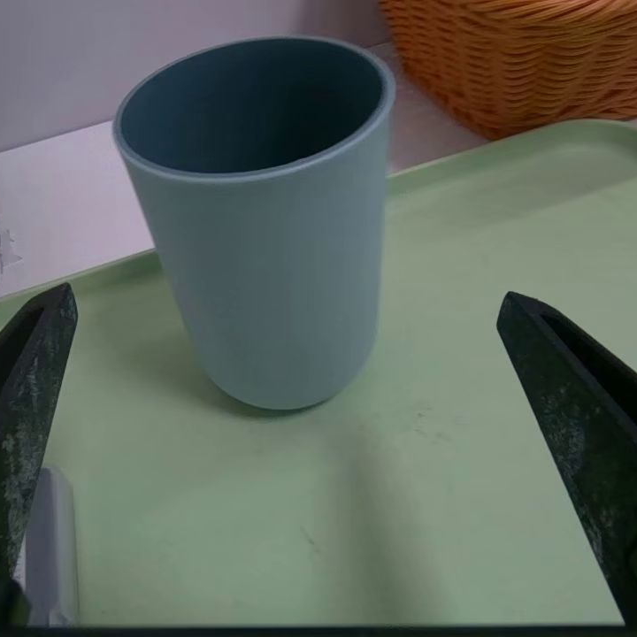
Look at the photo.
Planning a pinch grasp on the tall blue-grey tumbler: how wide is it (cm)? 6.2 cm.
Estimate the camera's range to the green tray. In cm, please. 17.6 cm.
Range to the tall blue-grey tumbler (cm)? 18.2 cm.
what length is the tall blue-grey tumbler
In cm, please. 11.2 cm.
